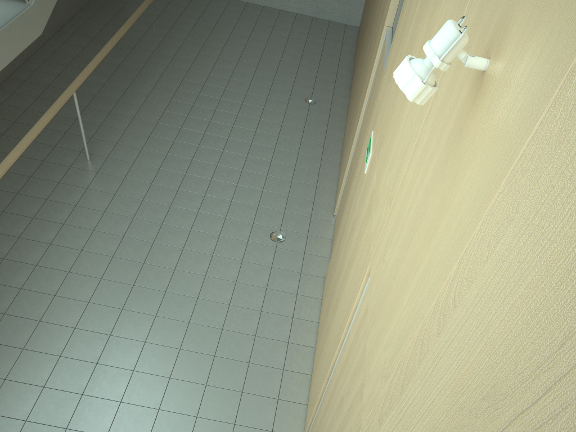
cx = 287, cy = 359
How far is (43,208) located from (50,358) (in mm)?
2016

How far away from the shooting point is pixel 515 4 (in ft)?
3.57

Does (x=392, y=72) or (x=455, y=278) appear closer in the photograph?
(x=455, y=278)

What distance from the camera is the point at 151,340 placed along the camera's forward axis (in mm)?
4394

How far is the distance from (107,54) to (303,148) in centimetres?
351

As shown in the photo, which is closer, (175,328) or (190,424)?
(190,424)

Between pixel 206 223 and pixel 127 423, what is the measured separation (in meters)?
2.59

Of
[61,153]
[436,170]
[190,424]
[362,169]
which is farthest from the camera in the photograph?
[61,153]

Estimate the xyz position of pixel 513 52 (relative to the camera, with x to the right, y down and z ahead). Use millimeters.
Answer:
(492, -670, 1045)

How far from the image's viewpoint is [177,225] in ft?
17.5

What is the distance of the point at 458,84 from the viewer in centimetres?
143

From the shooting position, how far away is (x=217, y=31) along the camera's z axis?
27.2 ft

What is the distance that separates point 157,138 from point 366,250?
4.79 meters

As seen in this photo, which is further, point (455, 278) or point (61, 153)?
point (61, 153)

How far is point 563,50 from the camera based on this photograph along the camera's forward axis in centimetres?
82

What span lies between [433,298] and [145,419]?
3.16 metres

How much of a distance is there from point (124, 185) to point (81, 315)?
1.98 meters

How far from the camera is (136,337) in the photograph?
439 centimetres

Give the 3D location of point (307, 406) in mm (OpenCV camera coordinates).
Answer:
(175, 419, 4182)

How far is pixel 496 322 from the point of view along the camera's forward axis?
863 mm

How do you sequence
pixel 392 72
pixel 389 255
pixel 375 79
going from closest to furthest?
pixel 389 255 → pixel 392 72 → pixel 375 79

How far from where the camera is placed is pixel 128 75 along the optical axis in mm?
7037

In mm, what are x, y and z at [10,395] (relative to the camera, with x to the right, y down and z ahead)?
(-2258, 294, 3895)
